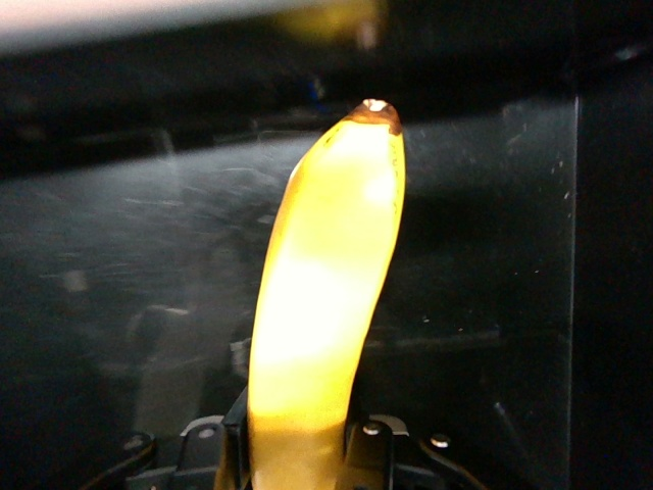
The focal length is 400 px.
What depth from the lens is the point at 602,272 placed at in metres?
0.164

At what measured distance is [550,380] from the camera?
188 millimetres

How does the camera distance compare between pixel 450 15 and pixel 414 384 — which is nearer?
pixel 450 15

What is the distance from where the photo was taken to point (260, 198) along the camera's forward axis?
0.554ft

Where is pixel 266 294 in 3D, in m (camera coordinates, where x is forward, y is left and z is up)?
(0.108, 0.017, -0.012)

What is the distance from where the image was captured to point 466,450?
10.5 cm

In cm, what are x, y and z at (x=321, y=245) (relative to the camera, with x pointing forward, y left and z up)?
(10.6, 0.2, 0.1)

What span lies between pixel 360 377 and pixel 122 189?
137 mm

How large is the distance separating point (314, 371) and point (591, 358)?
0.455ft

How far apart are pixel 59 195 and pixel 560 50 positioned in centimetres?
21.2

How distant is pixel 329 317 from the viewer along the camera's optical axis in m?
0.109

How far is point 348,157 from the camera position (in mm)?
105

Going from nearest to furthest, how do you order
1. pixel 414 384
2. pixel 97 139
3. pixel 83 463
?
pixel 83 463, pixel 97 139, pixel 414 384

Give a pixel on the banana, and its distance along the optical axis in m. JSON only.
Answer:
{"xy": [327, 286], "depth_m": 0.108}

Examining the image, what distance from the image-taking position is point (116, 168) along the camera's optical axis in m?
0.167

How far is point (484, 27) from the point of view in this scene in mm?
145

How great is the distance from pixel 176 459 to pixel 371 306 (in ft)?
0.229

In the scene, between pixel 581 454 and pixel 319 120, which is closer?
pixel 319 120
